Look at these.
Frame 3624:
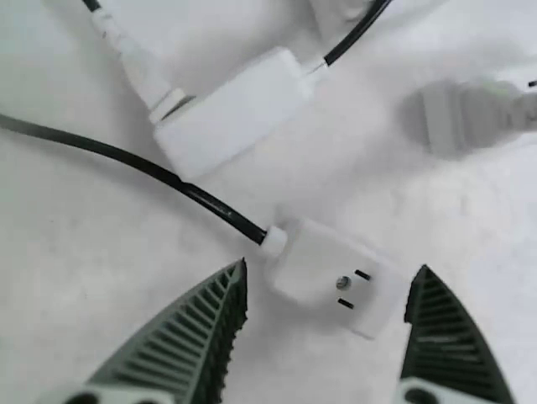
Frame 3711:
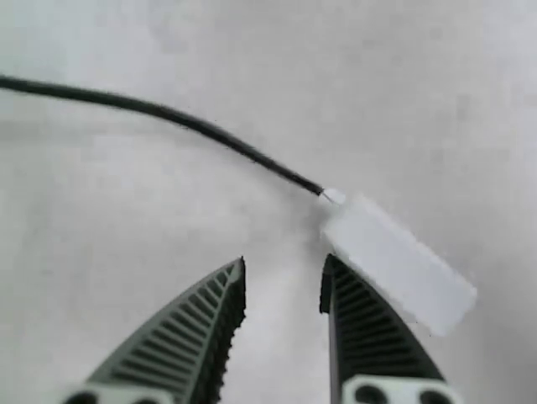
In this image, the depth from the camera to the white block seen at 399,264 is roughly 144 millimetres.
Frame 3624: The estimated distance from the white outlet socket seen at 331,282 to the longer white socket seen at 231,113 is 70 millimetres.
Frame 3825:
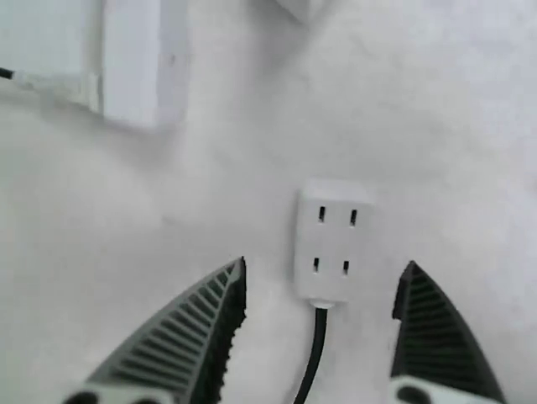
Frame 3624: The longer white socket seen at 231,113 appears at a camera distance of 115 millimetres.
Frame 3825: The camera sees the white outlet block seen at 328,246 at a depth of 163 millimetres.
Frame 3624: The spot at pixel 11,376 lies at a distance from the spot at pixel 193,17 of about 158 millimetres.
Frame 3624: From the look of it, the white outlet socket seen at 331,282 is 139 millimetres from the camera.
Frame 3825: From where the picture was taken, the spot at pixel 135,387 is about 77 millimetres away.
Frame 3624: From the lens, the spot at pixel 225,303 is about 106 millimetres away.
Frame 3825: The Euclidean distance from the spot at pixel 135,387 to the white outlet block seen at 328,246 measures 103 millimetres.
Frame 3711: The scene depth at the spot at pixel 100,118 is 140 millimetres.
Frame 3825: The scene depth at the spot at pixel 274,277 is 176 millimetres.
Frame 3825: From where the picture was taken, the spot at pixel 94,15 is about 158 millimetres away.
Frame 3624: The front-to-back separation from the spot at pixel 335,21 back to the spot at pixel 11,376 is 33 millimetres.
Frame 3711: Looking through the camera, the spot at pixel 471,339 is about 151 millimetres away.
